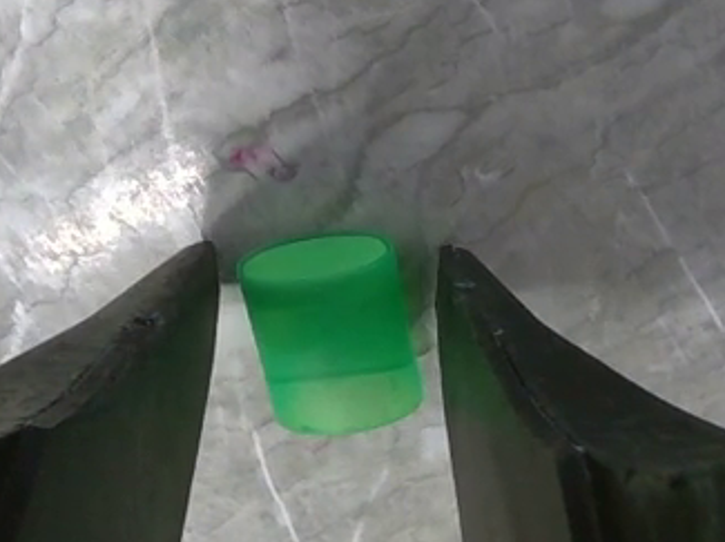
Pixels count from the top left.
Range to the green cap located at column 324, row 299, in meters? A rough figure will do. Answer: 0.14 m
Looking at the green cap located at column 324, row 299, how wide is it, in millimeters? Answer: 25 mm
